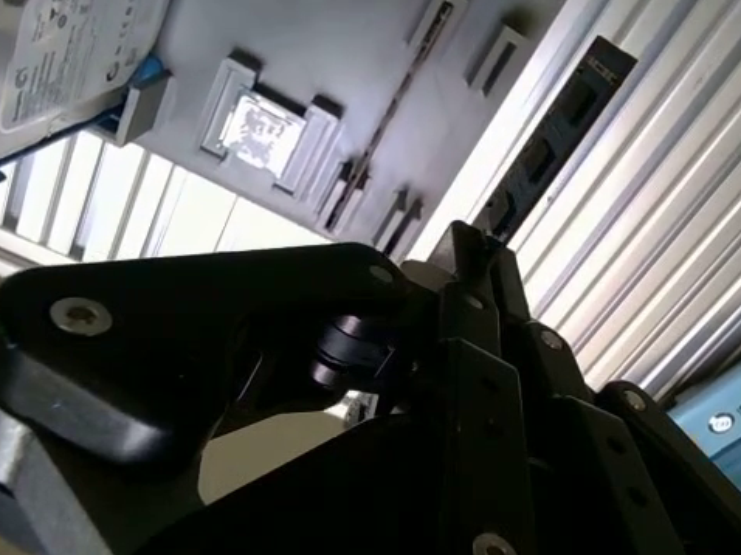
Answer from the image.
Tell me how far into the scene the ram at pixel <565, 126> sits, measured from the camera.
0.145 metres
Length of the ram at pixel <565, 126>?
0.051 metres
